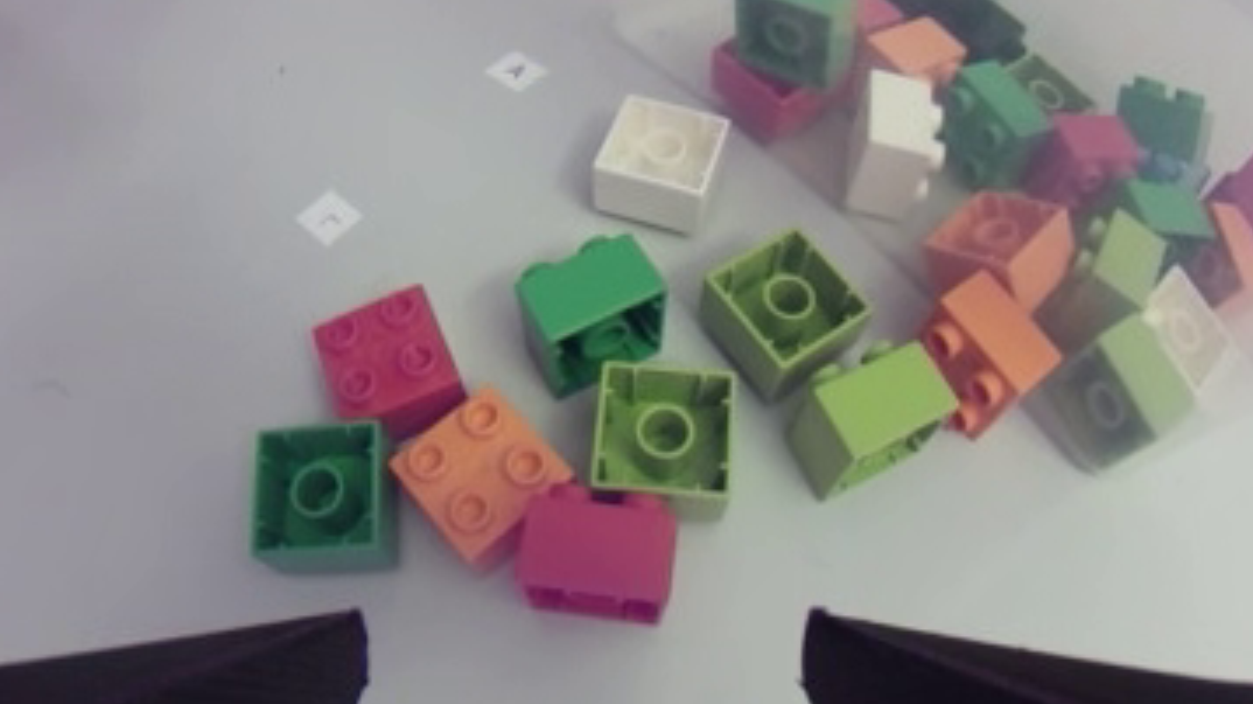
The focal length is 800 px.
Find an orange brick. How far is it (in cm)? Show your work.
Location: (481, 474)
Edges: (428, 520), (531, 425)
Apparent span = √((531 - 428)² + (520 - 425)²) = 140 px
Physical span ≈ 3.2 cm
Distance from the camera = focal length × physical span / apparent span = 800 × 3.2 / 140 = 18.3 cm
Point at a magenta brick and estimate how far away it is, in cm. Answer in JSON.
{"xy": [596, 551], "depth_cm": 16.0}
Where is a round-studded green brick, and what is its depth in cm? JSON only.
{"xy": [313, 492], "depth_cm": 18.4}
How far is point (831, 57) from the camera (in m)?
0.18
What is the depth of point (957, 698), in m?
0.07
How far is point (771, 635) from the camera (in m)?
0.18
